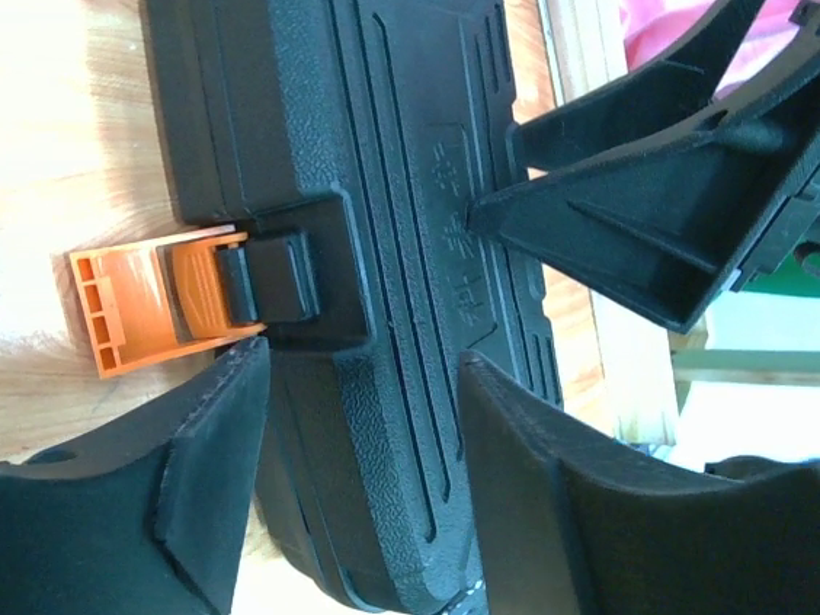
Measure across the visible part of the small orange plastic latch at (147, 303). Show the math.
Physical span ≈ 3.8 cm
Endpoints: (85, 316), (224, 289)
Span in pixels = √((224 - 85)² + (316 - 289)²) = 142 px
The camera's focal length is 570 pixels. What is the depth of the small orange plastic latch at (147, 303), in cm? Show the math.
Distance from the camera = focal length · physical span / span in pixels = 570 · 3.8 / 142 = 15.3 cm
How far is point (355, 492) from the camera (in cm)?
16.3
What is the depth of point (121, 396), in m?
0.169
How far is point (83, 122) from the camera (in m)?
0.165
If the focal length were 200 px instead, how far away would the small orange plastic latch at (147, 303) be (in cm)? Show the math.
Distance from the camera = focal length · physical span / span in pixels = 200 · 3.8 / 142 = 5.4 cm
